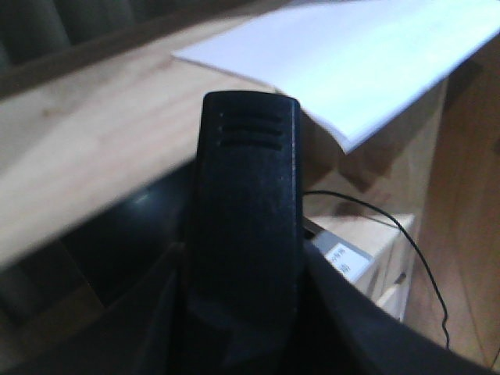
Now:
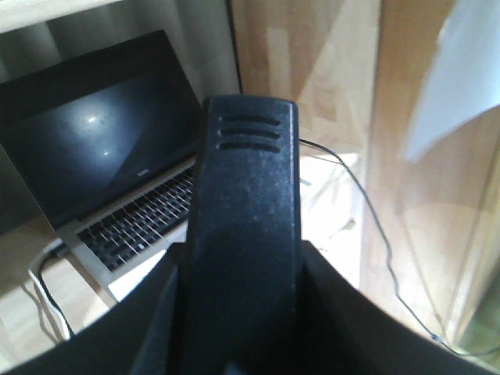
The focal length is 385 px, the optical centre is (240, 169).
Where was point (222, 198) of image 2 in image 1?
moved
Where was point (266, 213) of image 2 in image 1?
moved
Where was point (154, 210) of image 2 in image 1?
hidden
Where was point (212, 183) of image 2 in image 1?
moved
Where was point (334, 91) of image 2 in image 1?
[390, 149]
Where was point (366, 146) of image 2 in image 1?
[423, 205]
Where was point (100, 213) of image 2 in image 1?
hidden
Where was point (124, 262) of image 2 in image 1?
hidden
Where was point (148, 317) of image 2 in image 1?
on the gripper
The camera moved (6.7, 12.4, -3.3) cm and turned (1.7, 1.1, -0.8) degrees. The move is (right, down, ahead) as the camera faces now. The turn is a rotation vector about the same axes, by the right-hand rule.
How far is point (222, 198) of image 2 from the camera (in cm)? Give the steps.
Same point in image 1: it moved, so can't triangulate
Depth by eye: about 10.6 cm
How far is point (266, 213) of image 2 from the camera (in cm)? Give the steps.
Same point in image 1: it moved, so can't triangulate
Depth by eye: about 10.5 cm
